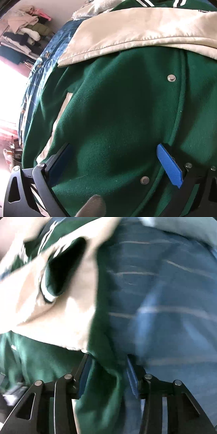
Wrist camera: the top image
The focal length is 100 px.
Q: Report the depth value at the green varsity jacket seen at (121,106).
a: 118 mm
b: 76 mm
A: a
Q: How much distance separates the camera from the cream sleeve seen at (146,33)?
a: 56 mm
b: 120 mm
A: b
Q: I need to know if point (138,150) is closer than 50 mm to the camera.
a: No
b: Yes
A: a
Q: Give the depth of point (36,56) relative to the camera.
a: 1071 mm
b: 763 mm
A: a
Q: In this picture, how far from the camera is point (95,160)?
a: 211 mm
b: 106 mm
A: b
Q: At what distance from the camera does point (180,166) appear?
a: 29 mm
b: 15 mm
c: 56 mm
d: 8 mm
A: c
